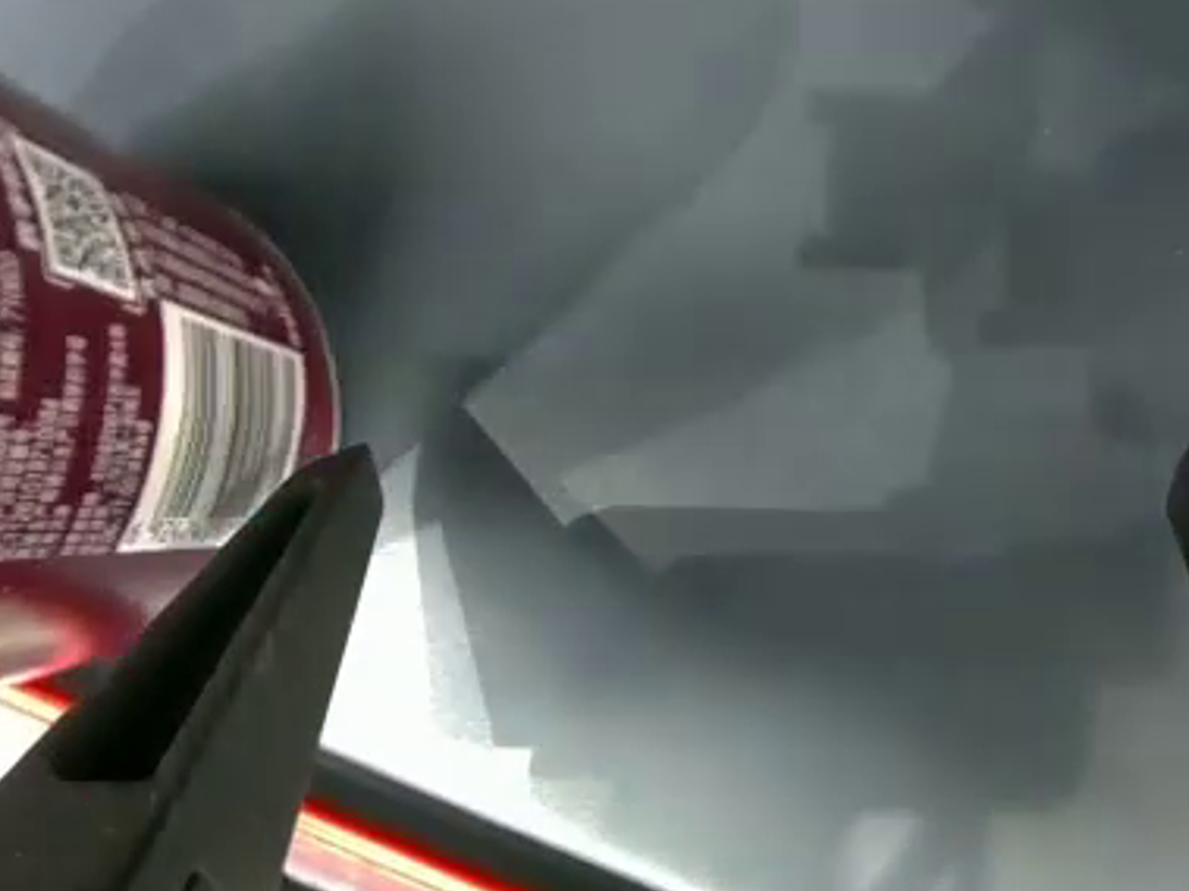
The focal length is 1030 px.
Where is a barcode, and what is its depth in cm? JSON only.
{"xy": [227, 425], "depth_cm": 11.3}
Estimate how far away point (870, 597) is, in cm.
14.8
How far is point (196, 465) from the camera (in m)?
0.11
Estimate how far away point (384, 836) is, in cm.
14.7
